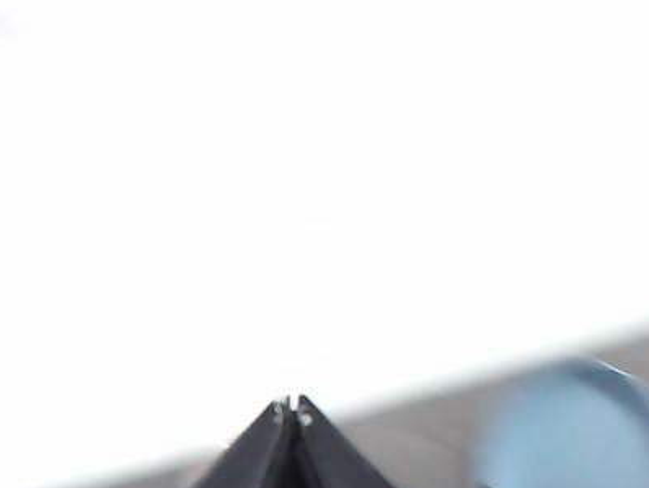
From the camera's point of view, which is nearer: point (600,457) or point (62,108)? point (600,457)
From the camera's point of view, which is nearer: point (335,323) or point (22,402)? point (22,402)
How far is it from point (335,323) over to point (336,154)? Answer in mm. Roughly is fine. 208 mm
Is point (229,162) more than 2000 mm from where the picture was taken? no
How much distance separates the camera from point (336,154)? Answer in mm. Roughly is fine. 830 mm
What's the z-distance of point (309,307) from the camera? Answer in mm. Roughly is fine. 873 mm
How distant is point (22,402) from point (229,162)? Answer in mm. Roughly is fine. 331 mm
